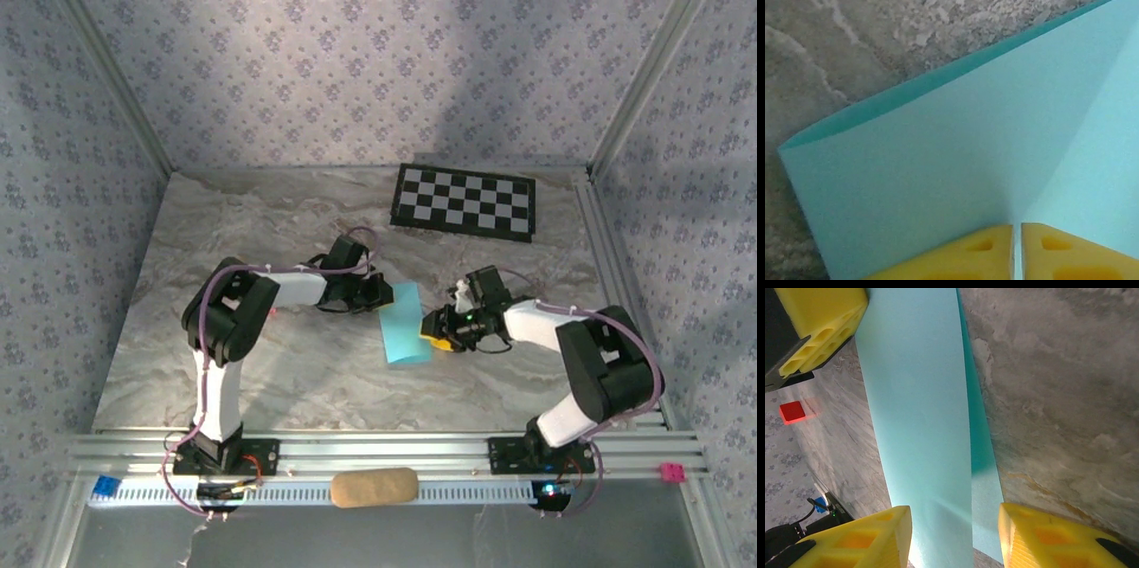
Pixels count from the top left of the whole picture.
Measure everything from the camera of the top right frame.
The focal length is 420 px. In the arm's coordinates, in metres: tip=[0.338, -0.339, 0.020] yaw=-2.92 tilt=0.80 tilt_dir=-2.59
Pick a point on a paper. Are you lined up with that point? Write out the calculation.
Paper: at (984, 142)
Going straight down, the gripper lands at: (1004, 240)
Error right in the image ≈ -0.006 m
Error up in the image ≈ 0.026 m
Image right, in the arm's axes = (cos(yaw), sin(yaw)) = (cos(-2.92), sin(-2.92)) = (-0.976, -0.220)
Image up, in the arm's axes = (-sin(yaw), cos(yaw)) = (0.220, -0.976)
Move = error right * image right + error up * image up = -0.006 * (-0.976, -0.220) + 0.026 * (0.220, -0.976) = (0.012, -0.024) m
Goal = tip + move = (0.338, -0.339) + (0.012, -0.024) = (0.350, -0.363) m
Length of the move = sqrt(0.012^2 + (-0.024)^2) = 0.027 m
Lined up (within 0.02 m)? 0.027 >= 0.02, so no
